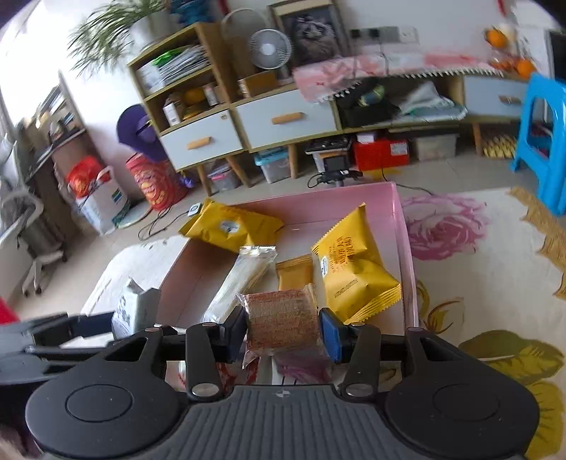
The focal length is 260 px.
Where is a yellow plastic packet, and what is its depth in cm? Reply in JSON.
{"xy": [360, 289], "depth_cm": 19.0}
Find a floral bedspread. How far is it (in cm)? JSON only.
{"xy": [490, 251], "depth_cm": 22.2}
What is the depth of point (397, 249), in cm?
26.7
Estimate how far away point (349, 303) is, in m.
0.19
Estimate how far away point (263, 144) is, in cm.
103.7
